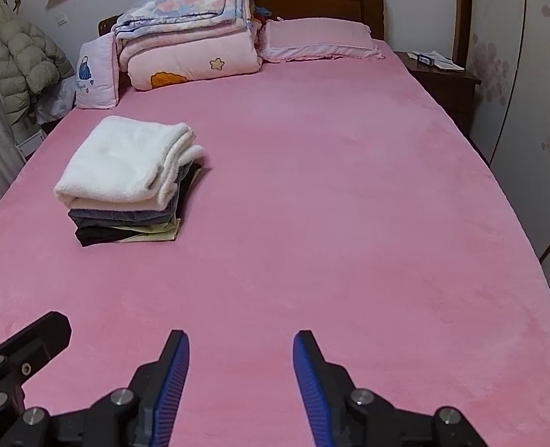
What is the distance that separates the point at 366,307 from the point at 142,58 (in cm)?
137.8

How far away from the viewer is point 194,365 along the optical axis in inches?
16.37

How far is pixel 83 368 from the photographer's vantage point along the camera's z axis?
0.423m

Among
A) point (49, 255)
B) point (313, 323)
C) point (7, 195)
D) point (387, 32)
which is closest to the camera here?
point (313, 323)

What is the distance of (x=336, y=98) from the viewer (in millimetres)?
1044

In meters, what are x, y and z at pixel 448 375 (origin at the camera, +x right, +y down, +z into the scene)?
(0.276, 0.221, 0.376)

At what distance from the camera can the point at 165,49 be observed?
3.829 feet

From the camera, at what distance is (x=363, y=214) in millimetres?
627

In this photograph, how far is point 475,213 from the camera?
0.613m

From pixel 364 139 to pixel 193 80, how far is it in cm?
87.3

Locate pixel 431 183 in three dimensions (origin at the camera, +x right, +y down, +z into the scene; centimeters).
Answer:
(39.1, -10.7, 69.2)

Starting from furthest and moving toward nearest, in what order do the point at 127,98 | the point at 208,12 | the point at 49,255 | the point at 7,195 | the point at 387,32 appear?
the point at 387,32 → the point at 127,98 → the point at 208,12 → the point at 7,195 → the point at 49,255

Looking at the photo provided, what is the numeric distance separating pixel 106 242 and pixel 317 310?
49.9 centimetres

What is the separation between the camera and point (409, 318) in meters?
0.449

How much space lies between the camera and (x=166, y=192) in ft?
1.972

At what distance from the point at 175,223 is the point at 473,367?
25.01 inches

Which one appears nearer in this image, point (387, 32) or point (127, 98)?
point (127, 98)

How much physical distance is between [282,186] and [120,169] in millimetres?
364

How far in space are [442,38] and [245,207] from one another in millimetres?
1946

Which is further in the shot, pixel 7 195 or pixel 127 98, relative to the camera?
pixel 127 98

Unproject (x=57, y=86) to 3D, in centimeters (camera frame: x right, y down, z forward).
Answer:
(-138.8, -97.1, 150.8)

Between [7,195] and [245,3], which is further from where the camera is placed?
[245,3]

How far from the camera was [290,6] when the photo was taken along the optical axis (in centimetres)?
143.4
